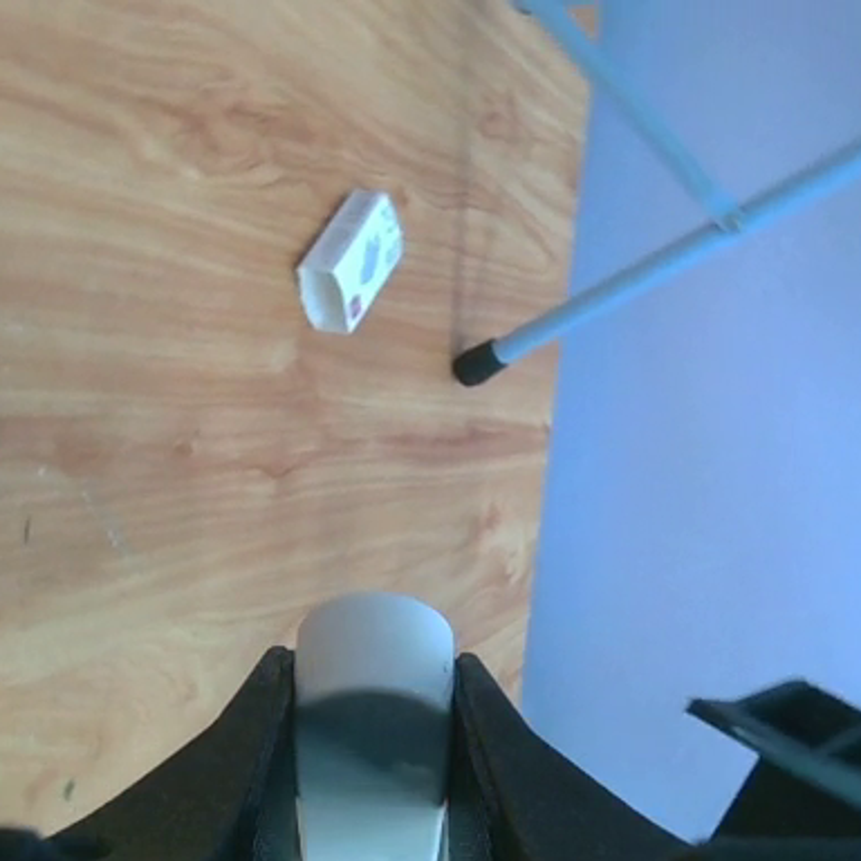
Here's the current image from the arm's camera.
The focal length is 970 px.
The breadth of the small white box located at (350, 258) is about 3 cm.
